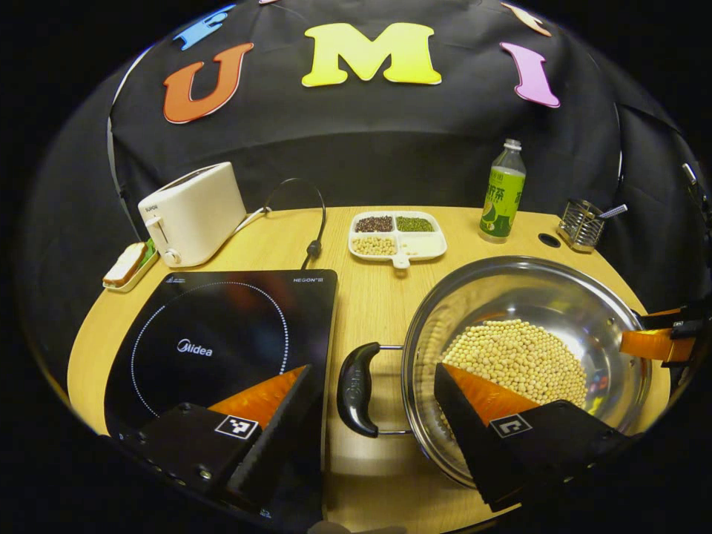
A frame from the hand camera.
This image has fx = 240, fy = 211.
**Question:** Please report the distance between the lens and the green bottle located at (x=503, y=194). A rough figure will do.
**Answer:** 12 in.

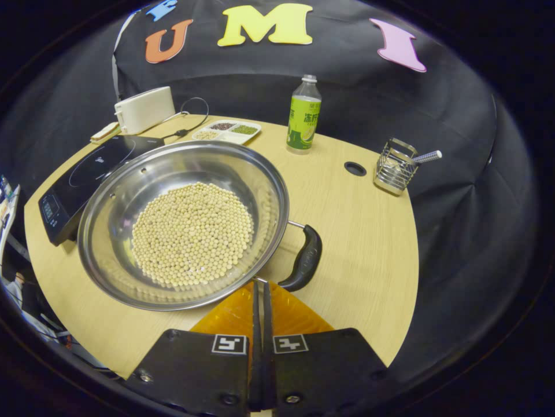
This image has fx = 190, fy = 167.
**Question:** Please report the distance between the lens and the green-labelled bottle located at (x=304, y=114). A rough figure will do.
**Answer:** 13 in.

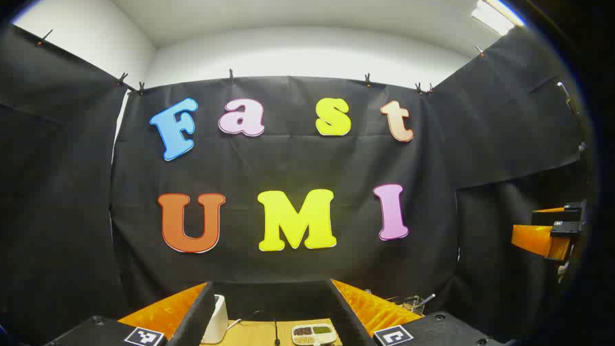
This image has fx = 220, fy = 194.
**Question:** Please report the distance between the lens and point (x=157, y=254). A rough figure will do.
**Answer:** 29 in.

